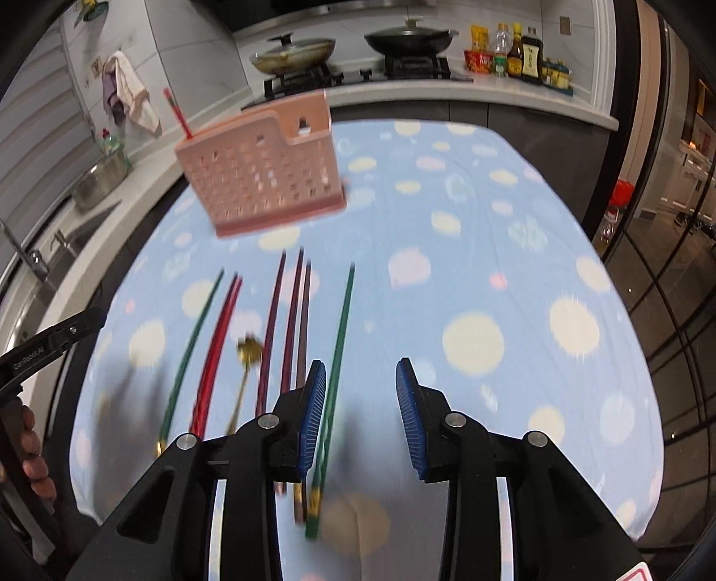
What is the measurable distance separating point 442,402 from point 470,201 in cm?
29.9

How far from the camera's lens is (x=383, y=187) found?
1.165ft

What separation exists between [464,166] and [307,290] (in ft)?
1.024

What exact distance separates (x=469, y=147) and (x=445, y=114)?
34.2cm

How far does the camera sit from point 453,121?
65.0 centimetres

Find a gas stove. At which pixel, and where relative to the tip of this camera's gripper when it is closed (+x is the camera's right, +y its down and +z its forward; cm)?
(360, 75), offset (0.0, -79.1, 57.2)

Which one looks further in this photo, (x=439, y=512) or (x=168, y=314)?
(x=168, y=314)

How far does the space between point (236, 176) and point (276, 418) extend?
0.944 ft

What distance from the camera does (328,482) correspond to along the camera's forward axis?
0.159 metres

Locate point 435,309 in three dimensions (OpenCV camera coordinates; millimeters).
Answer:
(64, 8, 230)

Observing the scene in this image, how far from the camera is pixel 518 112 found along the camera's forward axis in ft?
1.904

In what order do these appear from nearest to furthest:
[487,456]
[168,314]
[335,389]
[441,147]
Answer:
[487,456]
[335,389]
[168,314]
[441,147]

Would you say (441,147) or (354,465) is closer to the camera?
(354,465)

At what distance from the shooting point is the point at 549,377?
6.99 inches

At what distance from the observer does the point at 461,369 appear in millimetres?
196

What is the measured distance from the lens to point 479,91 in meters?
0.548

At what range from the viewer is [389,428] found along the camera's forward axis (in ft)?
0.584

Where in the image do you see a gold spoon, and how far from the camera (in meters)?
[249, 353], 0.221 meters

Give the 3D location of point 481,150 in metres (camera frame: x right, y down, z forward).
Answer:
(0.216, -0.266, 0.406)
